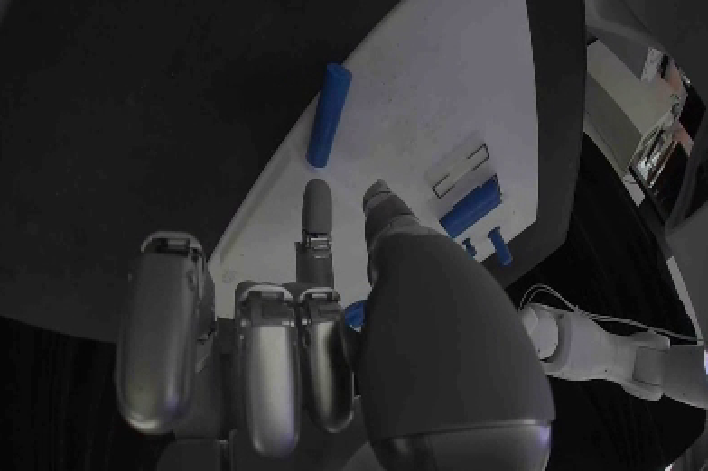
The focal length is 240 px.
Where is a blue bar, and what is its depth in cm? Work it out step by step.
Location: (331, 114)
Edge pixels: (312, 166), (341, 66)
Size in pixels = √((341 − 312)² + (166 − 66)²) = 104 px
Real size ≈ 5.3 cm
Distance = focal length × real size / size in pixels = 240 × 5.3 / 104 = 12.2 cm
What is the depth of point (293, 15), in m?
0.10
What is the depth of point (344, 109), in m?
0.14
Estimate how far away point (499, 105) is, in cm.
15.9
